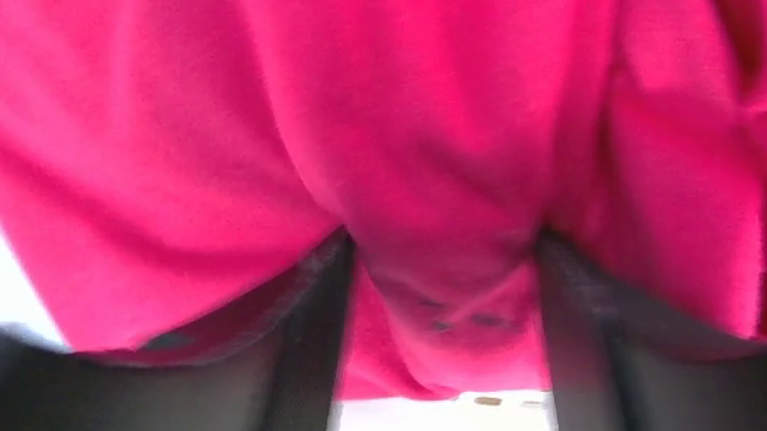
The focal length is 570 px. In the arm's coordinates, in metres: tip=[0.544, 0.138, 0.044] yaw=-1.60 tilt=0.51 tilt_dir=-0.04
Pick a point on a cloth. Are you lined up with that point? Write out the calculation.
Cloth: pixel (439, 36)
Spot straight below the gripper: (448, 233)
Offset right in the picture ≈ -0.002 m
Offset up in the picture ≈ 0.054 m
Picture right, in the arm's axes = (cos(yaw), sin(yaw)) = (cos(-1.60), sin(-1.60)) = (-0.029, -1.000)
Picture up, in the arm's axes = (-sin(yaw), cos(yaw)) = (1.000, -0.029)
Move = offset right × picture right + offset up × picture up = -0.002 × (-0.029, -1.000) + 0.054 × (1.000, -0.029) = (0.054, 0.000) m
New position = tip + move = (0.544, 0.138) + (0.054, 0.000) = (0.598, 0.138) m
Distance to move = √(0.054² + 0.000²) = 0.054 m
Lined up (within 0.02 m)? 0.054 ≥ 0.02, so no
